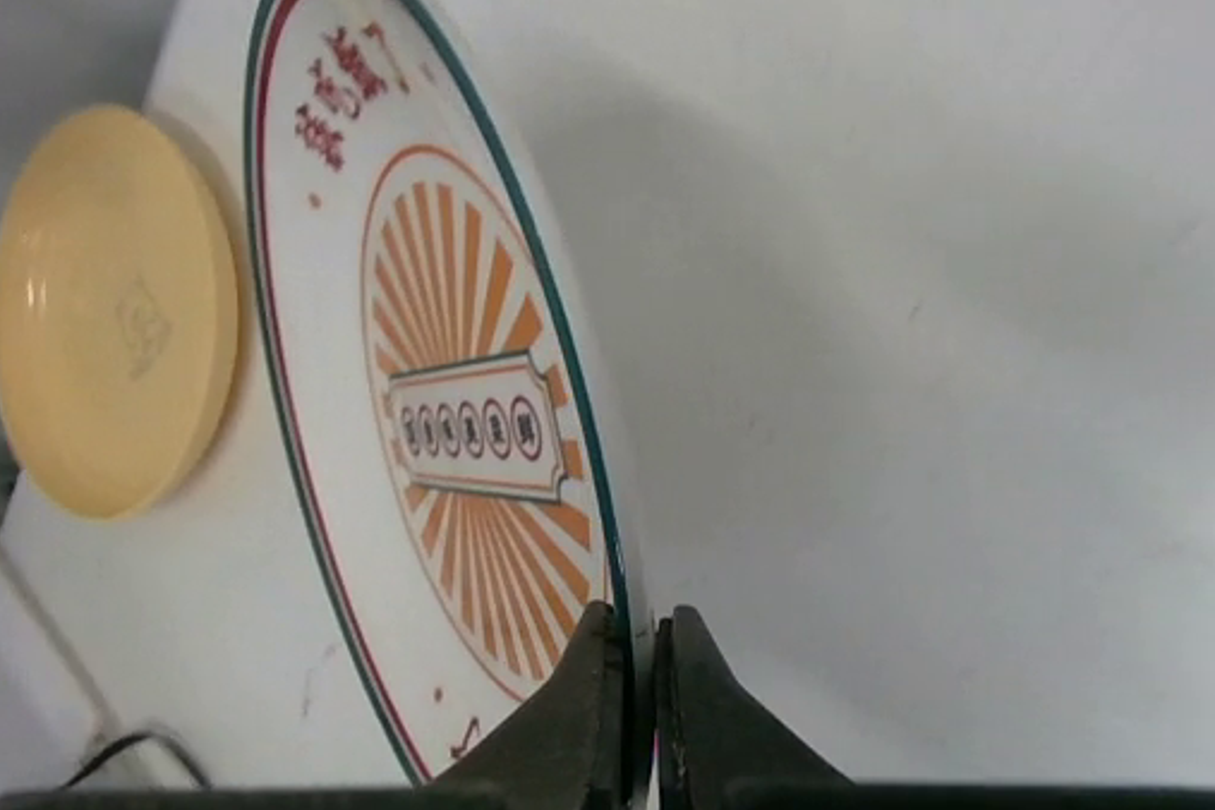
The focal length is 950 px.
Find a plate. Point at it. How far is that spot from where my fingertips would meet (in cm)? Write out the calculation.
Where the fingertips would meet: pixel (638, 625), depth ≈ 14.9 cm
Plate: pixel (116, 300), depth ≈ 46.9 cm
Forward = object depth - fingertip depth = 46.9 - 14.9 = 32.0 cm
Right of the fingertips ≈ -26.7 cm
Down from the fingertips ≈ -11.2 cm
Distance = √(forward² + right² + down²) = √(32.0² + (-26.7)² + (-11.2)²) = 43.2 cm
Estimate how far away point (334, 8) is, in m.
0.174
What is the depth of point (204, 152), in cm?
43.1
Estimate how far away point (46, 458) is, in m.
0.483
